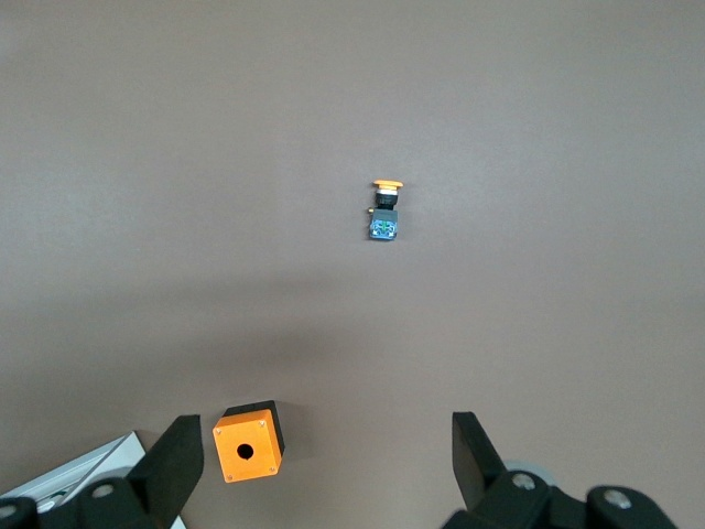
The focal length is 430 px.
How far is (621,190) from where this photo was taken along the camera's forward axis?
0.579 meters

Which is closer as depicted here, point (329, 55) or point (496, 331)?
point (329, 55)

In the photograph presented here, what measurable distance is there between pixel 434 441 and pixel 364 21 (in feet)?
1.937

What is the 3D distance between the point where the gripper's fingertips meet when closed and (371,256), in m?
0.435

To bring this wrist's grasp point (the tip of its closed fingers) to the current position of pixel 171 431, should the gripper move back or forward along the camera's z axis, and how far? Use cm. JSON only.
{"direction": "back", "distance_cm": 2.7}

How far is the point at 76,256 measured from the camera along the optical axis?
592 millimetres

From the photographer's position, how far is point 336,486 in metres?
0.628

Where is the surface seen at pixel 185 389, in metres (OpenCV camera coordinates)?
(-0.244, 0.178, 0.611)

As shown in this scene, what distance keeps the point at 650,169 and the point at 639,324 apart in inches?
8.51

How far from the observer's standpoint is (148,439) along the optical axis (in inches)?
24.36

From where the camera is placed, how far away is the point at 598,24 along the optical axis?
55.5cm

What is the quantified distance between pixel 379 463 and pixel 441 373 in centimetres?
16.3

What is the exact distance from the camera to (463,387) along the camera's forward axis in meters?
0.610

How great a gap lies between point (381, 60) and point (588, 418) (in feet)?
1.912

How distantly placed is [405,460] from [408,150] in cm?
44.4

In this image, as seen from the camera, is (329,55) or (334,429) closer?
(329,55)

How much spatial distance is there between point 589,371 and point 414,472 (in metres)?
0.292

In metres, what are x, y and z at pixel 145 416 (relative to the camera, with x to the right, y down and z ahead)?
(-0.304, 0.218, 0.615)

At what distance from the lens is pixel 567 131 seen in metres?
0.571

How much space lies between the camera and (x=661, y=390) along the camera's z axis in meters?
0.609

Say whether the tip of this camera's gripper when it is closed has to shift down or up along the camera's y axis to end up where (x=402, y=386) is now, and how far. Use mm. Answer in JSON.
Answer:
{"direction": "down", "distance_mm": 112}

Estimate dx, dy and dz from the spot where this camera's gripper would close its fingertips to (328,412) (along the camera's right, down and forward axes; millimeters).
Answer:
(-27, 152, 451)

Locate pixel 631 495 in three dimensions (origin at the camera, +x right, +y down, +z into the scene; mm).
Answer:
(63, 52, 96)

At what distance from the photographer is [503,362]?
1.988 feet

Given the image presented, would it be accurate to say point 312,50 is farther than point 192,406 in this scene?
No
